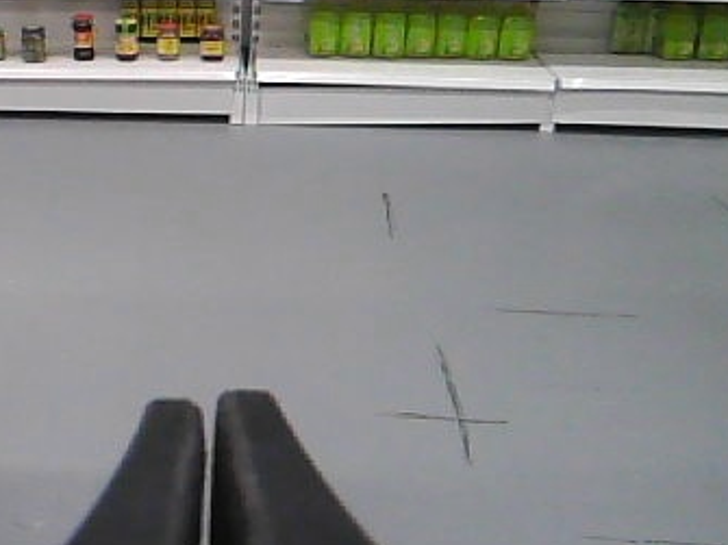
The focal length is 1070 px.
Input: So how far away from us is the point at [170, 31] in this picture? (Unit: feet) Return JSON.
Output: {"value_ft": 10.6}
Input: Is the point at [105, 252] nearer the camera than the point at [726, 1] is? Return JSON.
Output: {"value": true}
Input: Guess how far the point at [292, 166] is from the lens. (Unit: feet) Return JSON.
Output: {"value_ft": 9.5}
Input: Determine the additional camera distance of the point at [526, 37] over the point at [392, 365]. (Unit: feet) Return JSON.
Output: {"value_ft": 4.6}
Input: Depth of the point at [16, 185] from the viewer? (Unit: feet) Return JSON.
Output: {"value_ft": 8.6}
